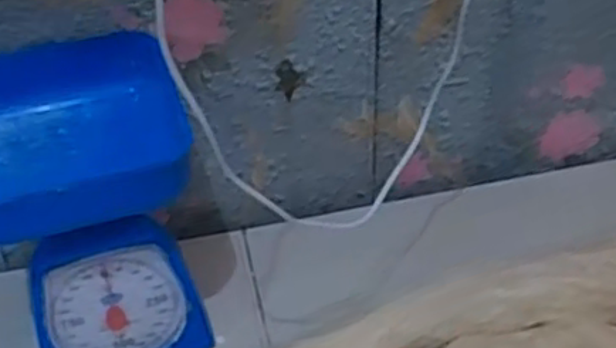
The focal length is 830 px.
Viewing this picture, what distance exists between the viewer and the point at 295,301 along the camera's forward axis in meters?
0.673

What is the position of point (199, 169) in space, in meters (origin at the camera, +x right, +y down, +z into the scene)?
(-0.091, -0.004, 0.699)

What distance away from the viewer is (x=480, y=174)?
2.593 feet

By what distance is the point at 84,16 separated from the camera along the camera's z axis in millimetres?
580

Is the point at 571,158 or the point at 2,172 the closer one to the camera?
the point at 2,172

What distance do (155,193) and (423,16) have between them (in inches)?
10.75

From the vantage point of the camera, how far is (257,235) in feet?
2.377

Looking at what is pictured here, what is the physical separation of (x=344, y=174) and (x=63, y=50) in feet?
0.911

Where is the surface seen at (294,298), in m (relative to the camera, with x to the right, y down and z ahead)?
(-0.011, 0.101, 0.675)

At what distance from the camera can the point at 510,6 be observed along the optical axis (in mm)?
671

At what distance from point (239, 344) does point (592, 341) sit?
0.256m

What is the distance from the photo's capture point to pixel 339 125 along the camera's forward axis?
71.5cm

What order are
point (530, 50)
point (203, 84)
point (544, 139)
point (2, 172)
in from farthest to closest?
point (544, 139) → point (530, 50) → point (203, 84) → point (2, 172)

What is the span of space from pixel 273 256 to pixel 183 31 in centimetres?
21.4

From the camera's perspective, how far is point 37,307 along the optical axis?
570mm

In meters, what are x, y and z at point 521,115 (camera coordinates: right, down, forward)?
(0.193, -0.053, 0.753)

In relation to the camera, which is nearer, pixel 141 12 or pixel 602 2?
pixel 141 12

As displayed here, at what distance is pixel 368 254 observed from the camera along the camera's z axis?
0.720m

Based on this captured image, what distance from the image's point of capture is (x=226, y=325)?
0.649 metres

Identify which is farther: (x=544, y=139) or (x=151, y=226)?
(x=544, y=139)

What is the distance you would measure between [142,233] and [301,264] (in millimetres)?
171

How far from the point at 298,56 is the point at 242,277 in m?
0.188

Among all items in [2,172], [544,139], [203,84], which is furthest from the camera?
[544,139]
